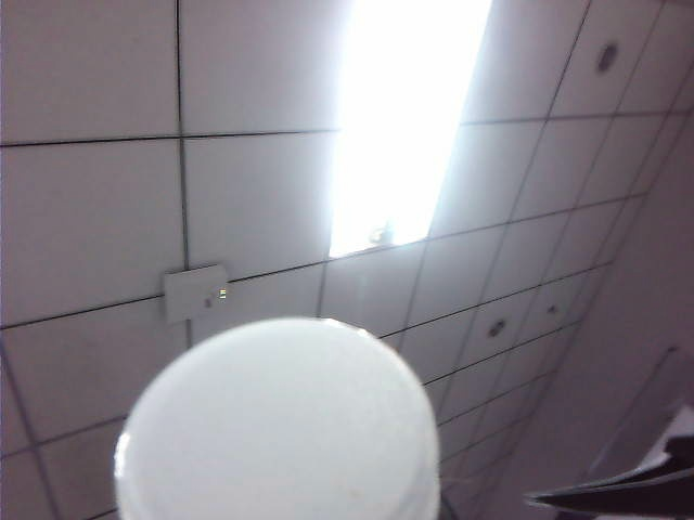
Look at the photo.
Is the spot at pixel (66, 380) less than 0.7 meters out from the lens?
no

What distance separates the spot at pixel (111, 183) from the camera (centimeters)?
approximately 148.0 centimeters

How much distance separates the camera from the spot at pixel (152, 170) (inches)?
approximately 60.1 inches

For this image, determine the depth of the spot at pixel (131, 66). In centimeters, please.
approximately 134.8 centimeters

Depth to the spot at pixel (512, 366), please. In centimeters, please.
approximately 379.2 centimeters

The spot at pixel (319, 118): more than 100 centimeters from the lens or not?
yes

